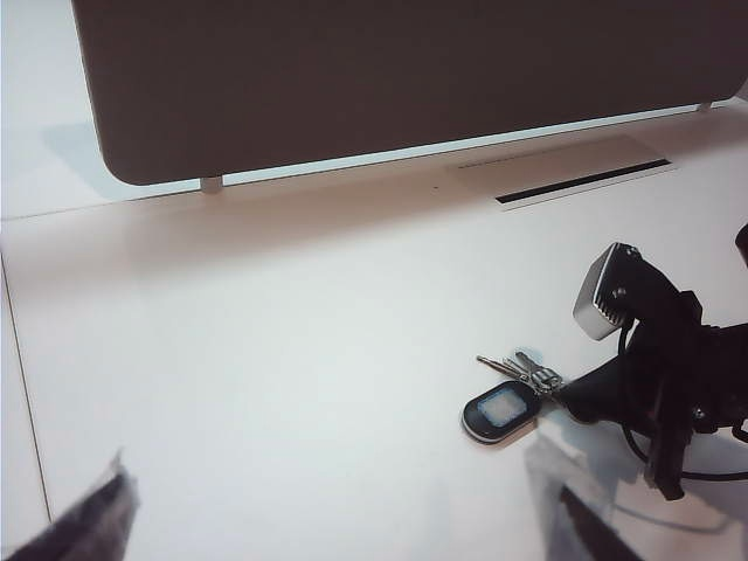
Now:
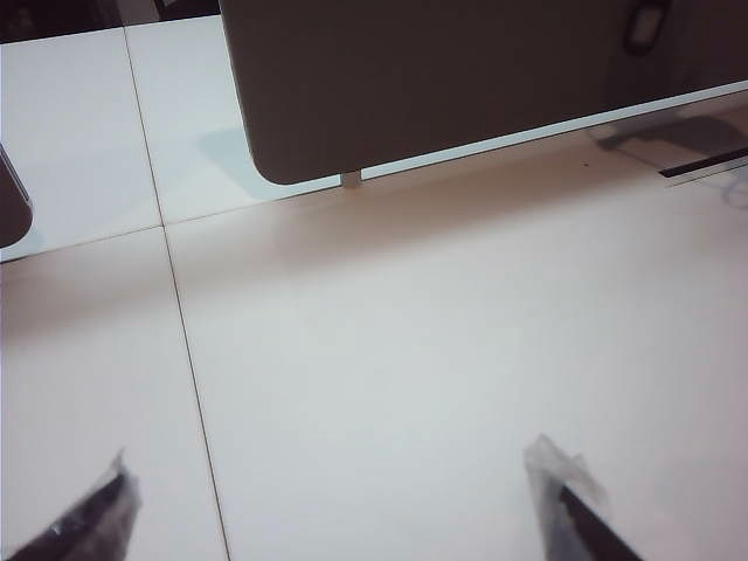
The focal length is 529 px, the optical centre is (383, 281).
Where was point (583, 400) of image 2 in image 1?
[419, 395]
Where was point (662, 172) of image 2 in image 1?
[498, 198]
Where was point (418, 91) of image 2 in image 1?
[281, 105]
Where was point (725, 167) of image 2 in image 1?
[547, 197]
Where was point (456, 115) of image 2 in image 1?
[318, 131]
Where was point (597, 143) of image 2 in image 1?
[447, 169]
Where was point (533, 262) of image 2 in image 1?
[384, 272]
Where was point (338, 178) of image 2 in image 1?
[198, 182]
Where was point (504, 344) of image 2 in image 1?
[353, 346]
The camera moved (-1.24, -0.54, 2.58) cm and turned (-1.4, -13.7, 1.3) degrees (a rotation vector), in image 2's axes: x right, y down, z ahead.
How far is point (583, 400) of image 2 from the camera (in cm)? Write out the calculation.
Match in image 1: (419, 395)
Lens distortion: small
Without the rotation = (419, 395) rotated by (1.4, 13.7, -1.3) degrees = (553, 384)
Disparity in x = 553 - 583 = -30 px
Pixels from centre = 553 - 383 = 170 px
Depth = (focal length * move right - pixels from centre * move ahead) / disparity = (529 * (-1.24) - 170 * 2.58) / (-30) = (-655.96 - 438.6) / (-30) = -1094.56 / (-30) = 36.5 cm
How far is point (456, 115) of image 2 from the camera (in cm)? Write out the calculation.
Match in image 1: (318, 131)
Lens distortion: small
Without the rotation = (318, 131) rotated by (1.4, 13.7, -1.3) degrees = (442, 117)
Disparity in x = 442 - 456 = -14 px
Pixels from centre = 442 - 383 = 59 px
Depth = (focal length * move right - pixels from centre * move ahead) / disparity = (529 * (-1.24) - 59 * 2.58) / (-14) = (-655.96 - 152.22) / (-14) = -808.18 / (-14) = 57.7 cm
